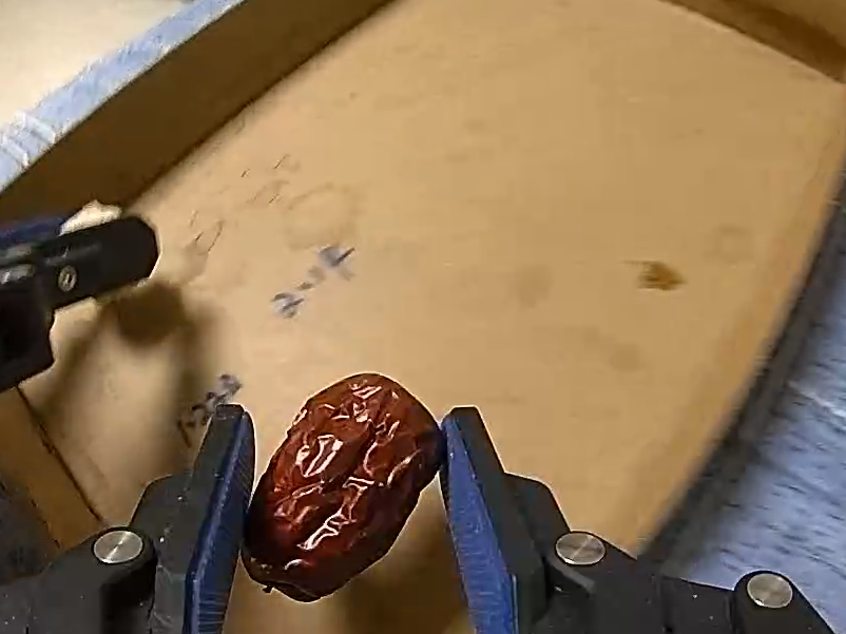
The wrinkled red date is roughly 26 millimetres across.
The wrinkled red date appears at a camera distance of 106 millimetres.
